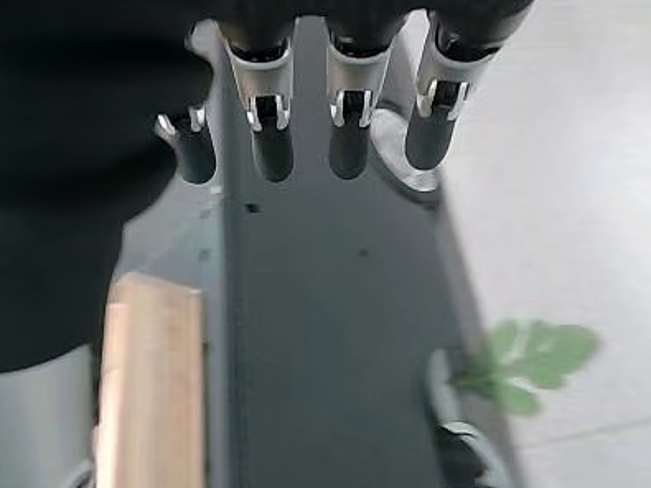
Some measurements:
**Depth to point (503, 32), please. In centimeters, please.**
11.4 cm

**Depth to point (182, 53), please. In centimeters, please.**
6.2 cm

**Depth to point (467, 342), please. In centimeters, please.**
78.4 cm

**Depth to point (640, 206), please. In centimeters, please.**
67.7 cm

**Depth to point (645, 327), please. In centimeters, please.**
61.9 cm

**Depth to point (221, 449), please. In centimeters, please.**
39.6 cm

